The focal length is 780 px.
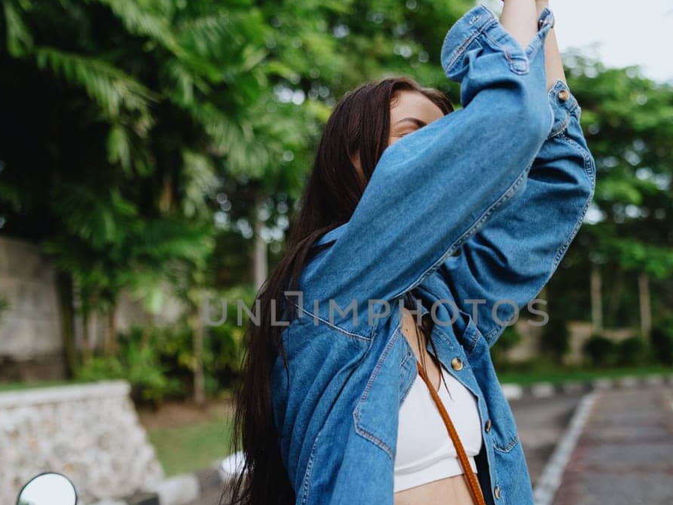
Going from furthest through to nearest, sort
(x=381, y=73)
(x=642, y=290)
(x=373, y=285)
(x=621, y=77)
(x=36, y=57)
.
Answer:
(x=642, y=290)
(x=621, y=77)
(x=381, y=73)
(x=36, y=57)
(x=373, y=285)

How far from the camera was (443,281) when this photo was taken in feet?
4.50

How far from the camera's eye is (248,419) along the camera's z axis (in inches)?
51.9

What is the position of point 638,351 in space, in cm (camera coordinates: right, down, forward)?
(908, 295, 2286)

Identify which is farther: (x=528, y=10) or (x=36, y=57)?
(x=36, y=57)

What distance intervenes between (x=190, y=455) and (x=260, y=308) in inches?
286

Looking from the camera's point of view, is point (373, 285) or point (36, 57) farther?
point (36, 57)

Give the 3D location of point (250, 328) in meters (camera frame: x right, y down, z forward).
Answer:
(-0.15, 0.13, 1.34)

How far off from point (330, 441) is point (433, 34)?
14443 mm

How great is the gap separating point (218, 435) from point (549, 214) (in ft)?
27.3

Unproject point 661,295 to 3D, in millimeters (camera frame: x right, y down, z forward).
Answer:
(12254, 1618, 28825)

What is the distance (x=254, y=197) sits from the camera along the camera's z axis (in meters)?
13.1

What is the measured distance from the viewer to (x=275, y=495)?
1.40 m

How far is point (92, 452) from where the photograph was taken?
6.33 m

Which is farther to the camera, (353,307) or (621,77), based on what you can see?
(621,77)

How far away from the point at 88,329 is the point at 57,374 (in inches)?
26.2

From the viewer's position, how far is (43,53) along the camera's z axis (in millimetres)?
7205

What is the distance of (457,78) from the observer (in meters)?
1.25

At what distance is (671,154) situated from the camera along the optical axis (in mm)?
18681

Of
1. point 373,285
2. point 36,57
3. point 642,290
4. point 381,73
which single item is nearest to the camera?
point 373,285

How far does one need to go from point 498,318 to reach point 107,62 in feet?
23.5

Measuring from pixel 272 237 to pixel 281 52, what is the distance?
5.22 meters

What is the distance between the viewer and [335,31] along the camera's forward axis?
1424cm
